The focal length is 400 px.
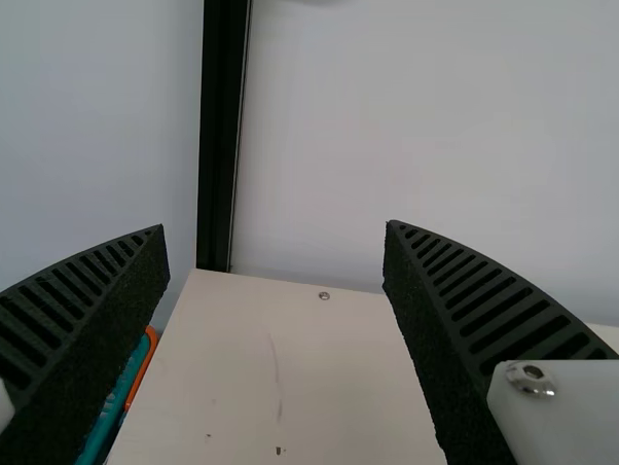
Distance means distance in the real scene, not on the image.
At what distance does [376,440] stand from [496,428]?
323mm

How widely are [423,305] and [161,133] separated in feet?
1.441

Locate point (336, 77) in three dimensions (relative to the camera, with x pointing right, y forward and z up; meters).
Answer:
(0.030, 0.440, 0.170)

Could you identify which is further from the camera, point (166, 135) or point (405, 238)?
point (166, 135)

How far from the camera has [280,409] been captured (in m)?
0.361

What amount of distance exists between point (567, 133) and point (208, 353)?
1.566 ft

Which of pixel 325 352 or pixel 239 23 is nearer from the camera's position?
pixel 239 23

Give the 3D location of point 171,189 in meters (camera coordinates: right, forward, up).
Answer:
(-0.174, 0.501, 0.054)

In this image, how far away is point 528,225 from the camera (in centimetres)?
53.4

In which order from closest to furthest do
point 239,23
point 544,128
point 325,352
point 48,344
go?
point 48,344 < point 239,23 < point 325,352 < point 544,128

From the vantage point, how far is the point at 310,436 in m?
0.344

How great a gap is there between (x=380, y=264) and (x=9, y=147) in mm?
493

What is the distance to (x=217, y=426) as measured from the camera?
0.338 metres

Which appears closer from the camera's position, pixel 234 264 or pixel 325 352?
pixel 325 352

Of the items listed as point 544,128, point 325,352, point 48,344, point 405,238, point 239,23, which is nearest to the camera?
point 48,344

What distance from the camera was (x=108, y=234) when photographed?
53.3 cm

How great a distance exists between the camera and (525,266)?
564 mm

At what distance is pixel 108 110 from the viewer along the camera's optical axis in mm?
454

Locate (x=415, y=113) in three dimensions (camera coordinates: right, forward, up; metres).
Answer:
(0.122, 0.460, 0.136)

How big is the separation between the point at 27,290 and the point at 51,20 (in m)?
0.444

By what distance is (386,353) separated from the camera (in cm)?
44.0

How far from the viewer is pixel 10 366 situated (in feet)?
0.242

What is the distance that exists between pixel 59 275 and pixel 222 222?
38.7cm
